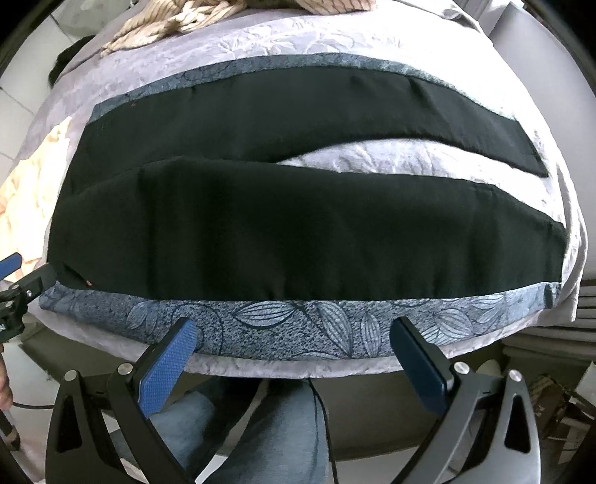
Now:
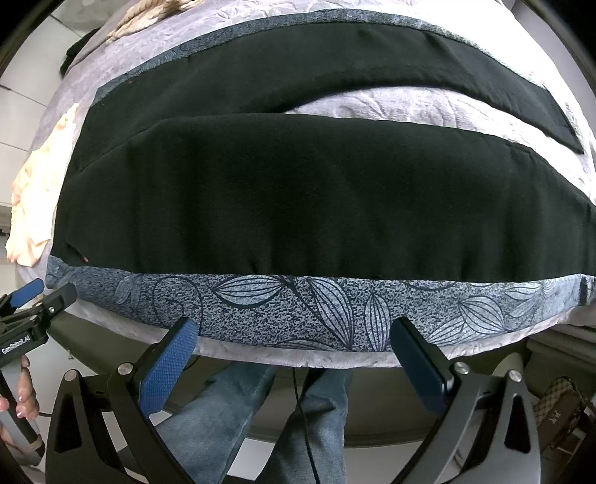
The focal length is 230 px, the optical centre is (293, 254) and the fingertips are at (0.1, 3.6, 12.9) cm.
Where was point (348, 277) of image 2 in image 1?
[347, 300]
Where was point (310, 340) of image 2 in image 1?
[319, 351]
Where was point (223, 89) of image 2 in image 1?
[230, 129]
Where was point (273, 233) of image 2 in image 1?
[287, 266]
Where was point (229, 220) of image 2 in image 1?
[245, 255]
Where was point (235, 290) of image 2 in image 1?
[253, 314]
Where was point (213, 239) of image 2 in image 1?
[233, 271]
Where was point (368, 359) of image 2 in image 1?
[362, 366]
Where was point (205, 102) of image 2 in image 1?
[214, 142]
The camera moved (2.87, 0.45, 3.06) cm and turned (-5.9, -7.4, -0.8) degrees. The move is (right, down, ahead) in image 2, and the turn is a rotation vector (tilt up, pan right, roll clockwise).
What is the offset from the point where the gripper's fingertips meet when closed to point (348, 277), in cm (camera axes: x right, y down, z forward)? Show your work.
Match in image 1: (347, 300)
Lens distortion: small
Corrected for the turn = (347, 300) rotated by (5.9, 7.4, 0.8) degrees = (378, 278)
Parallax in x = 378 − 348 = 30 px
Pixels from centre = 378 − 293 = 85 px
Depth = (focal length × move right − pixels from centre × move ahead) ÷ parallax = (230 × 2.87 − 85 × 3.06) ÷ 30 = (660.1 − 260.1) ÷ 30 = 400 ÷ 30 = 13.3 cm
Right of the camera = (x − centre x) × depth ÷ focal length = (348 − 293) × 13.3 ÷ 230 = 3.2 cm
Down from the camera = (y − centre y) × depth ÷ focal length = (277 − 254) × 13.3 ÷ 230 = 1.3 cm
From the fingertips = (right, down, depth) − fingertips = (3.2, 1.3, 13.3) − (0.1, 3.6, 12.9) = (3.1, -2.3, 0.4) cm
Between the fingers? no
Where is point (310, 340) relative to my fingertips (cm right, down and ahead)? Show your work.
Match in image 1: (319, 351)
Lens distortion: small
Corrected for the turn = (319, 351) rotated by (5.9, 7.4, 0.8) degrees = (347, 327)
Parallax in x = 347 − 310 = 37 px
Pixels from centre = 347 − 293 = 54 px
Depth = (focal length × move right − pixels from centre × move ahead) ÷ parallax = (230 × 2.87 − 54 × 3.06) ÷ 37 = (660.1 − 165.24) ÷ 37 = 494.86 ÷ 37 = 13.4 cm
Right of the camera ≈ 1.1 cm
Down from the camera ≈ 5.3 cm
From the fingertips = (right, down, depth) − fingertips = (1.1, 5.3, 13.4) − (0.1, 3.6, 12.9) = (1.0, 1.7, 0.5) cm
Between the fingers? maybe
